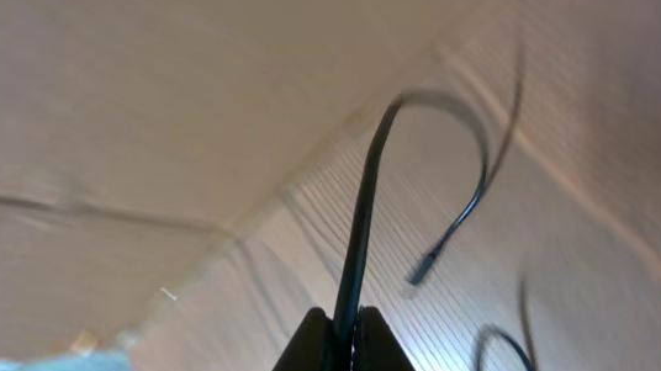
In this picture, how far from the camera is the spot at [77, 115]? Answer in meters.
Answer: 0.219 m
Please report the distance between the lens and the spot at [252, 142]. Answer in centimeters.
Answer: 32.1 cm
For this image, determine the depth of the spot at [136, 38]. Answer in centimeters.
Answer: 20.2 cm
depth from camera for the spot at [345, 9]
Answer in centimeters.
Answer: 26.0 cm
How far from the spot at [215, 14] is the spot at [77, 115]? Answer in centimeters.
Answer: 9.2 cm
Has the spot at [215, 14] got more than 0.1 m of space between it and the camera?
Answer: Yep
